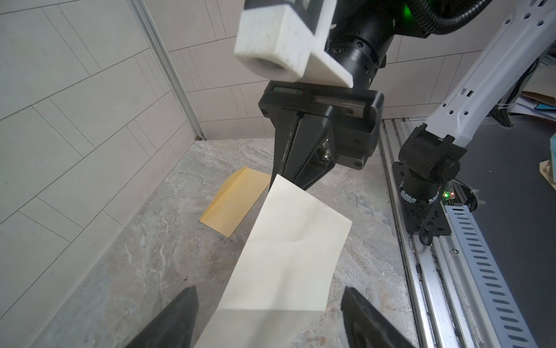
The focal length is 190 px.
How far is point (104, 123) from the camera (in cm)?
54.7
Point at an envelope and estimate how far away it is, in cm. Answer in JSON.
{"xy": [242, 189], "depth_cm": 58.8}
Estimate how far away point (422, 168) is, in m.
0.35
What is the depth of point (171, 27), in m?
0.63
